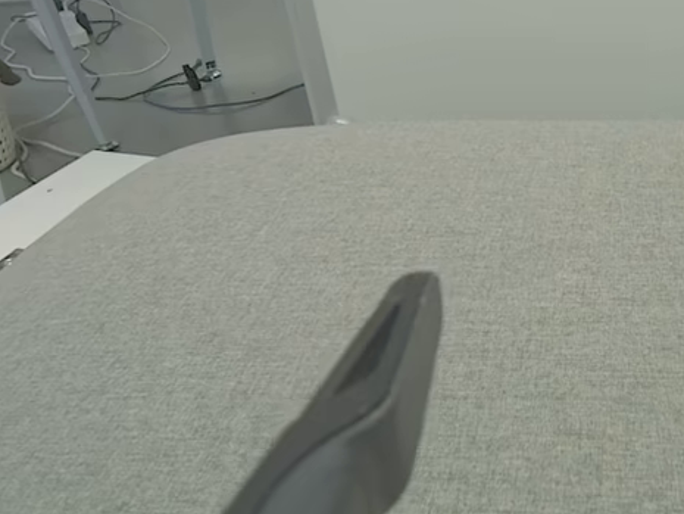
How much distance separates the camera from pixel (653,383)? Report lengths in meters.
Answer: 0.237 m
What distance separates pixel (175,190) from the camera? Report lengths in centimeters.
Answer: 46.6 cm
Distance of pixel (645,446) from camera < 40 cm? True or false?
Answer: true
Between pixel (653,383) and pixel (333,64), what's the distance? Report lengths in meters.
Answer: 0.595 m
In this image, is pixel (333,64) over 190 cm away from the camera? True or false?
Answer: false
